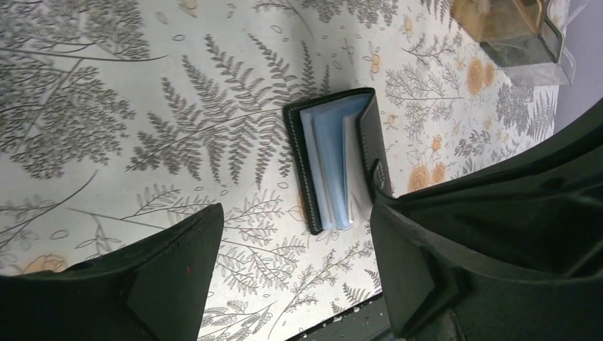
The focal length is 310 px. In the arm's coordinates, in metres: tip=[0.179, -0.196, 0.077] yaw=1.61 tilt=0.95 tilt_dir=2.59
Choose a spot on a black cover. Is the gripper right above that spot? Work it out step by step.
Black cover: at (296, 138)
Going straight down, the gripper lands at: (235, 191)
Offset right in the picture ≈ 0.046 m
Offset up in the picture ≈ 0.034 m
Picture right, in the arm's axes = (cos(yaw), sin(yaw)) = (cos(1.61), sin(1.61)) = (-0.039, 0.999)
Picture up, in the arm's axes = (-sin(yaw), cos(yaw)) = (-0.999, -0.039)
Move = offset right · picture right + offset up · picture up = 0.046 · (-0.039, 0.999) + 0.034 · (-0.999, -0.039) = (-0.036, 0.045) m
New position = tip + move = (0.179, -0.196) + (-0.036, 0.045) = (0.143, -0.151) m
Length of the move = √((-0.036)² + 0.045²) = 0.058 m
Lined up (within 0.02 m)? 0.058 ≥ 0.02, so no
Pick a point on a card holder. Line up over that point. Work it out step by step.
Card holder: at (331, 122)
Going straight down, the gripper lands at: (235, 191)
Offset right in the picture ≈ 0.072 m
Offset up in the picture ≈ 0.046 m
Picture right, in the arm's axes = (cos(yaw), sin(yaw)) = (cos(1.61), sin(1.61)) = (-0.039, 0.999)
Picture up, in the arm's axes = (-sin(yaw), cos(yaw)) = (-0.999, -0.039)
Move = offset right · picture right + offset up · picture up = 0.072 · (-0.039, 0.999) + 0.046 · (-0.999, -0.039) = (-0.049, 0.070) m
New position = tip + move = (0.179, -0.196) + (-0.049, 0.070) = (0.130, -0.126) m
Length of the move = √((-0.049)² + 0.070²) = 0.085 m
Lined up before the move (within 0.02 m)? 0.085 ≥ 0.02, so no
